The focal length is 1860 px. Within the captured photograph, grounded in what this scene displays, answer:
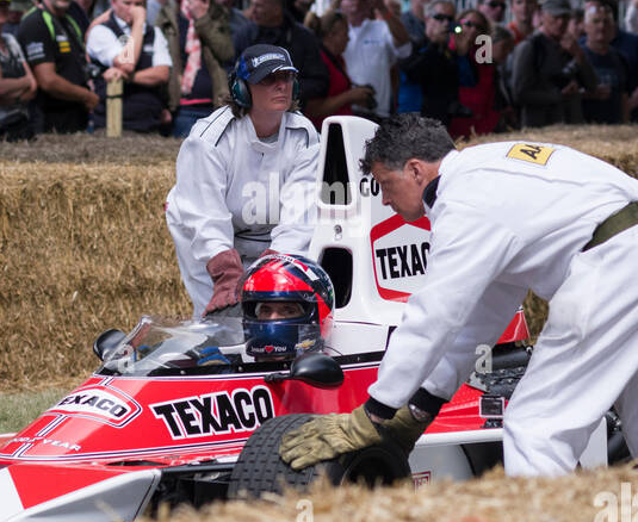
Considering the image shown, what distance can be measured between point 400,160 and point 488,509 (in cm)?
230

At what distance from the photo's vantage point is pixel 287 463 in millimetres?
5632

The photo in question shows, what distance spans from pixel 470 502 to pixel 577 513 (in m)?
0.23

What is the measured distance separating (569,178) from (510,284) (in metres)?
0.39

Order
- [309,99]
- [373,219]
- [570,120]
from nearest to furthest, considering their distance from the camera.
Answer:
[373,219] → [309,99] → [570,120]

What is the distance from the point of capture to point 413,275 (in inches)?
297

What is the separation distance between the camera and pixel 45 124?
14.0m

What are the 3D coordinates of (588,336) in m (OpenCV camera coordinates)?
(0.84, 0.24, 5.78)

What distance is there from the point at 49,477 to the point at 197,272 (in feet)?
8.51

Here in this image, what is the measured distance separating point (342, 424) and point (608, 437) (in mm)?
2376

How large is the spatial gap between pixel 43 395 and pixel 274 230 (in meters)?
3.40

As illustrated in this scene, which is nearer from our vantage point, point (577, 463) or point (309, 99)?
point (577, 463)

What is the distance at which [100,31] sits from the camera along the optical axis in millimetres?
14380

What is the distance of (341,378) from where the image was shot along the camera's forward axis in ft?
20.2

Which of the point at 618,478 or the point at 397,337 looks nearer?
the point at 618,478

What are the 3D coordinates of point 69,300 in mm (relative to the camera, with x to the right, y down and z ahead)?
(-1545, 248, 11505)

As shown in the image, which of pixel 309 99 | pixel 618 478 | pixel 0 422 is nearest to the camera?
pixel 618 478

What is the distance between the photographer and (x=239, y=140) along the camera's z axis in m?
8.33

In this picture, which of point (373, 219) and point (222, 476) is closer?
point (222, 476)

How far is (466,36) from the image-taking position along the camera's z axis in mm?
15244

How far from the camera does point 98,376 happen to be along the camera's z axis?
6.69 metres

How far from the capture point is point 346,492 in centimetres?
407

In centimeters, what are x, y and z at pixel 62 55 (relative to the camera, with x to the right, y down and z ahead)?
(-191, -153, 1382)
